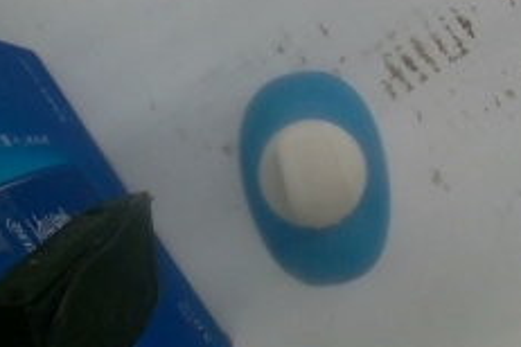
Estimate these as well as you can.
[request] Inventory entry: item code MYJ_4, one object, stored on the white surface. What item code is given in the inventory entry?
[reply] The item code given is MYJ_4.
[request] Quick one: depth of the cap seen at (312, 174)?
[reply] Roughly 14.2 cm.
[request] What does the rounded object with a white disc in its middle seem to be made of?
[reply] It seems to be made of plastic.
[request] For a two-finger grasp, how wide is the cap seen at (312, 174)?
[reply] Roughly 3.2 cm.
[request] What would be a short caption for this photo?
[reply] Blue oval object on pale surface
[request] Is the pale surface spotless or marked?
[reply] Marked with dark specks
